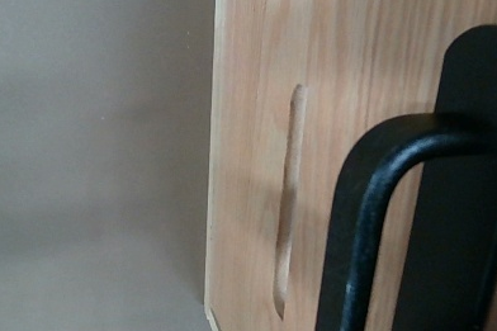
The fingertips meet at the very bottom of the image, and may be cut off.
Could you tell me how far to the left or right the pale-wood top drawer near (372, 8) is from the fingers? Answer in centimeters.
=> Probably 6.2 cm right.
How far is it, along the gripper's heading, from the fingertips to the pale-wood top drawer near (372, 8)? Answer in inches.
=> Close to 0.7 in.
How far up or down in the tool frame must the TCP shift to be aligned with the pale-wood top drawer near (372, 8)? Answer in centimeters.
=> Move the gripper 10.4 cm up.
